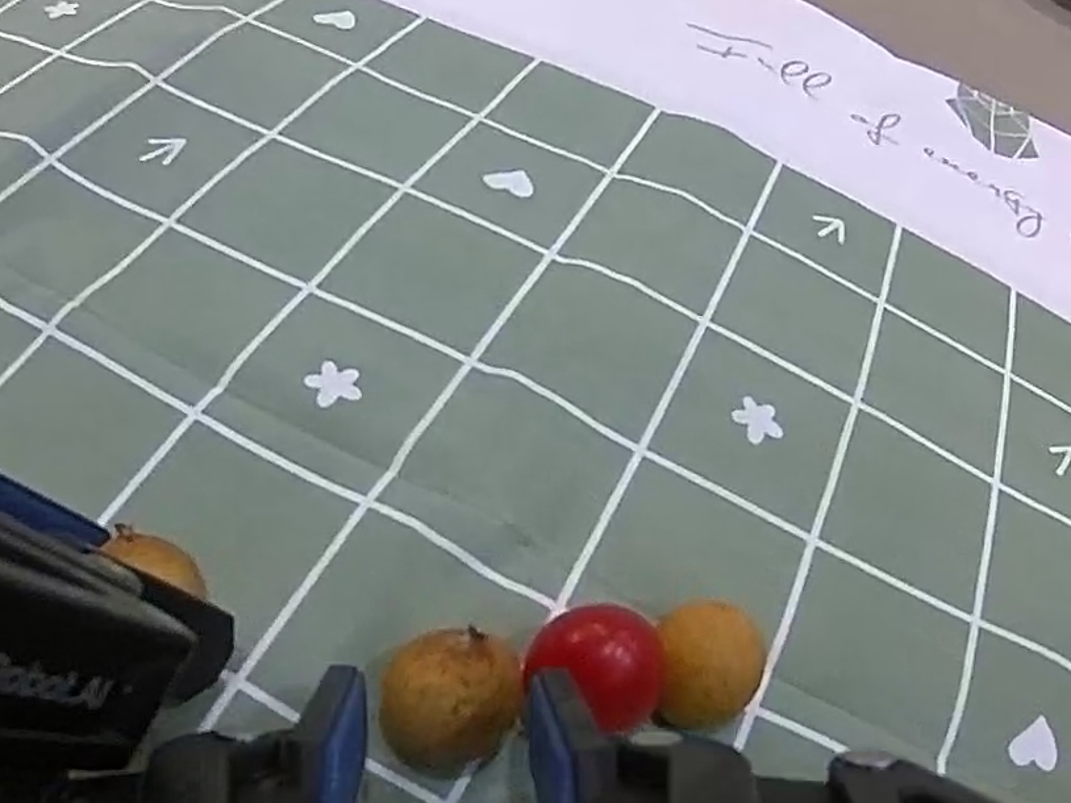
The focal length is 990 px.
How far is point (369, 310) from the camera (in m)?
0.250
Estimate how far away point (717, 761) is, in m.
0.093
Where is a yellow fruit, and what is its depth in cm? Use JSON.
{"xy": [711, 641], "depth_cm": 18.5}
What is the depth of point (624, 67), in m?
0.344
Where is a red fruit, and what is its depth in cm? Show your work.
Location: (608, 648)
Endpoints: (545, 627), (658, 694)
Apparent size = sqrt((658 - 545)^2 + (694 - 627)^2) = 131 px
Actual size ≈ 2.5 cm
Depth = focal length * actual size / apparent size = 990 * 2.5 / 131 = 18.9 cm
